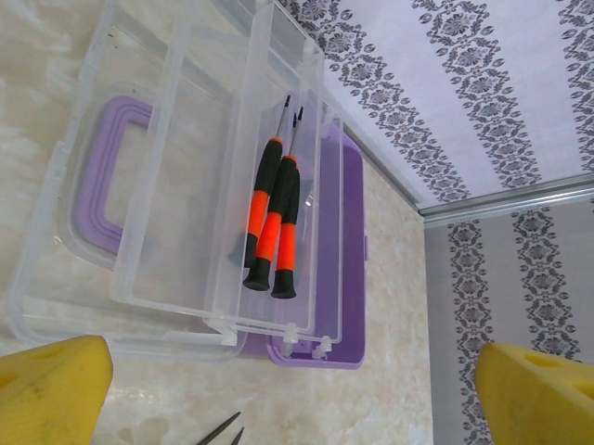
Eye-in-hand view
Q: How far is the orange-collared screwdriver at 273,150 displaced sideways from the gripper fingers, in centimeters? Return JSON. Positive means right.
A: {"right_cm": -1.4}
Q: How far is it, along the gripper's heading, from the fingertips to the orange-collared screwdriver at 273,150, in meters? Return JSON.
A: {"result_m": 0.176}
